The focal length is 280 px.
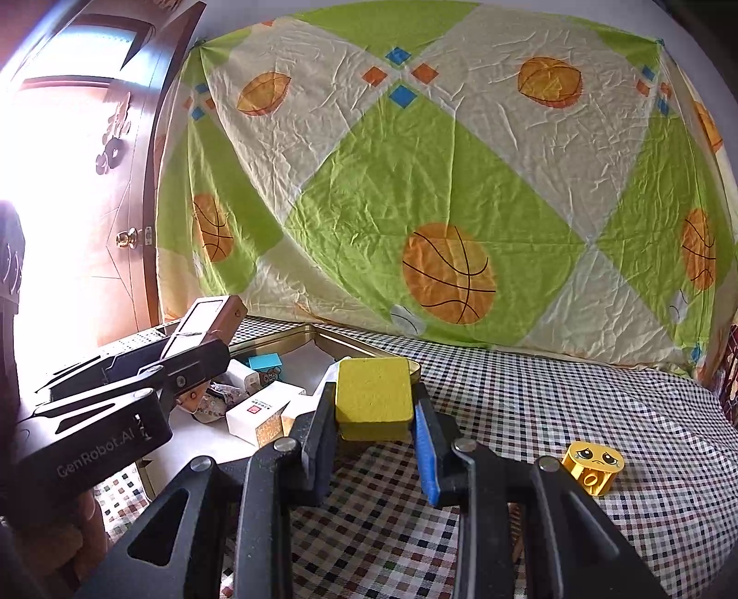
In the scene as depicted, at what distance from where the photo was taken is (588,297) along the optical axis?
36.5 centimetres

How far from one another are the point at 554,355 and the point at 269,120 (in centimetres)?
69.4

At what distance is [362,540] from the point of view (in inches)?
5.71

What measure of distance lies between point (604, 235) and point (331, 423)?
0.485m

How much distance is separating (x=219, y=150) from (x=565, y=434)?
0.802m

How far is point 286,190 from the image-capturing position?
472 millimetres

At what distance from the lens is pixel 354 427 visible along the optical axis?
0.330ft

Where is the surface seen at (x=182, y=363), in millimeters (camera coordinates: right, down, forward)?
(-86, 21, 106)

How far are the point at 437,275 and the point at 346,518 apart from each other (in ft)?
1.190

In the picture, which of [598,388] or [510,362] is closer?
[598,388]

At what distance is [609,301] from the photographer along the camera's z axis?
1.154 feet

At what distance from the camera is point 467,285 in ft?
1.396

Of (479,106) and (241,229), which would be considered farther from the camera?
(241,229)

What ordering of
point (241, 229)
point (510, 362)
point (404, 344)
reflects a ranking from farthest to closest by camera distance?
point (241, 229) > point (404, 344) > point (510, 362)

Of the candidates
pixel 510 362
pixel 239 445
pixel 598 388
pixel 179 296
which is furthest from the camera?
pixel 179 296

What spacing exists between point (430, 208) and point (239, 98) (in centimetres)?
50.0

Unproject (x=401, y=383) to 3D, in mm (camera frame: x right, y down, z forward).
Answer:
(11, 26, 108)

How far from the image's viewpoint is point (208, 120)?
482 mm

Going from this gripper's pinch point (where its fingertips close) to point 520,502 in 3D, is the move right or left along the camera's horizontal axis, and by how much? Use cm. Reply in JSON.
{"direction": "right", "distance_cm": 4.1}

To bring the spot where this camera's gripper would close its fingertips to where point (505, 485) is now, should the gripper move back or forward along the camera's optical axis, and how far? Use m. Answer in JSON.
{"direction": "back", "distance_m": 0.074}

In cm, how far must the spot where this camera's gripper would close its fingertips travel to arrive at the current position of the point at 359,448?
13.0

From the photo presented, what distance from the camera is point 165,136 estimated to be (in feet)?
1.636

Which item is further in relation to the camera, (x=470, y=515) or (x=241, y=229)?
(x=241, y=229)

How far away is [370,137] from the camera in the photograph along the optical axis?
0.403 metres

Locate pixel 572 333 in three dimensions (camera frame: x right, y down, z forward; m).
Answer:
(0.336, 0.027, 0.390)

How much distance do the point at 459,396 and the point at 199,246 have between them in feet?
2.063

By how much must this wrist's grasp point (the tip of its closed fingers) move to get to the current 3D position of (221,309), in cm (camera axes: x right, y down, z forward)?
(-8.8, -4.1, 1.8)
